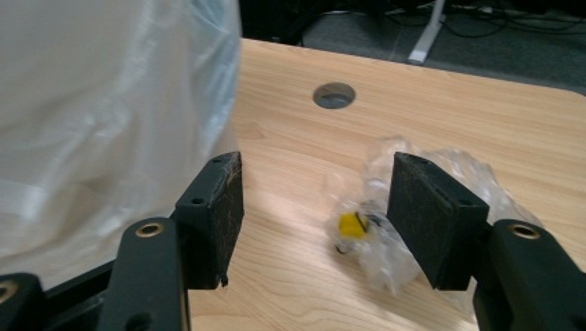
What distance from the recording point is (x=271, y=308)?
0.21 m

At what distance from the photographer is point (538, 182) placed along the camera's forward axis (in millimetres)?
251

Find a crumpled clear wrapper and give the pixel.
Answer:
[384,224]

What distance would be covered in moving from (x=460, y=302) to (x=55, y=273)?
0.802 ft

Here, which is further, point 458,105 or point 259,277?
point 458,105

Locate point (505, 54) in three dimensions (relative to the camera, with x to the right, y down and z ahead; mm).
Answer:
(977, -510, 1368)

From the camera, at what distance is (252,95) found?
36.9 cm

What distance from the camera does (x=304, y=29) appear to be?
5.590 feet

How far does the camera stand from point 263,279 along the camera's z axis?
227 millimetres

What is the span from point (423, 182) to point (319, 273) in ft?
0.53

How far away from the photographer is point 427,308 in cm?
20.1

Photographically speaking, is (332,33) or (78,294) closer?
(78,294)

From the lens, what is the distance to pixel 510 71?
1293 millimetres

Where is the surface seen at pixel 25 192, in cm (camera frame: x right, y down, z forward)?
(-10.2, 1.0, 11.4)

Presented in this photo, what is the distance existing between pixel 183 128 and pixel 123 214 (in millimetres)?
54

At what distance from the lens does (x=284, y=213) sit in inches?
10.24

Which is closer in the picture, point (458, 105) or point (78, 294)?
point (78, 294)

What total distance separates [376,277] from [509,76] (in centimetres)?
144.8
